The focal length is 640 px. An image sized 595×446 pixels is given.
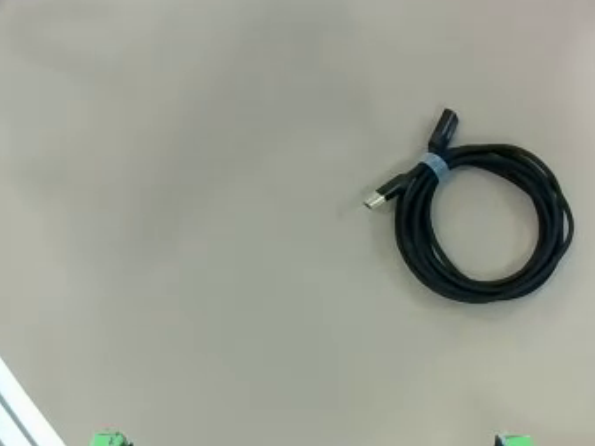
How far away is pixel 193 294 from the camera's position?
0.44 m

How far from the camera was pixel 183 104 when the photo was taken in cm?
47.6

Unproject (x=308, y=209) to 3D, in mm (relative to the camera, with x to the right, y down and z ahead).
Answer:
(7, -9, 452)

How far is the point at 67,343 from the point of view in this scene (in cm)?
43.0

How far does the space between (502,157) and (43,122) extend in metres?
0.35

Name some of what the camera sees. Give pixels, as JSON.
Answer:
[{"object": "slimmer coiled cable", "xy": [485, 220]}]

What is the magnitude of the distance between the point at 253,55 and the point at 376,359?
24.8 centimetres

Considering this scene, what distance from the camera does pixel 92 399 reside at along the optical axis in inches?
16.50

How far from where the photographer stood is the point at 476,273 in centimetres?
43.8

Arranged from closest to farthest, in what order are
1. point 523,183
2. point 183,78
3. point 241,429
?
point 241,429, point 523,183, point 183,78

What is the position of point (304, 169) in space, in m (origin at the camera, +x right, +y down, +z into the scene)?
(0.005, -0.039, 0.460)

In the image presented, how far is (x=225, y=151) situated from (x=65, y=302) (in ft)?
0.53

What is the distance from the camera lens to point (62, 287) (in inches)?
17.34

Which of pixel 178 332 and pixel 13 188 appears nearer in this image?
pixel 178 332

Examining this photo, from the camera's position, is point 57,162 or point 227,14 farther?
point 227,14

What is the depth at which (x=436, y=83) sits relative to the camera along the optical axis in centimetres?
47.7

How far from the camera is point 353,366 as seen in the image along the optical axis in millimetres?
423

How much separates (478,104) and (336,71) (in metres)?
0.11
